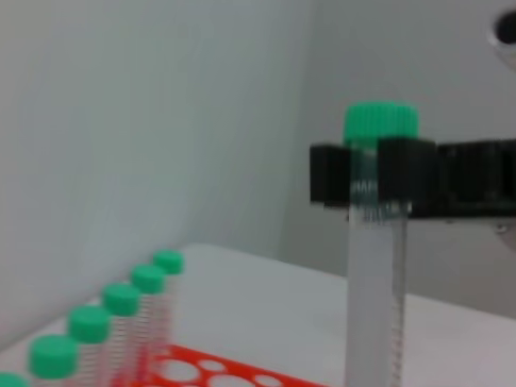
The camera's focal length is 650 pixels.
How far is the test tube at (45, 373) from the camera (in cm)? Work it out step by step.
Real size ≈ 1.8 cm
Edge pixels: (31, 373), (72, 373)
Size in the image = 72 − 31 = 41 px
Depth = focal length × real size / size in the image = 650 × 1.8 / 41 = 28.5 cm
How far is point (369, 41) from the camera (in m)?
1.042
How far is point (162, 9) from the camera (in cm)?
65.4
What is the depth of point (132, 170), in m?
0.662
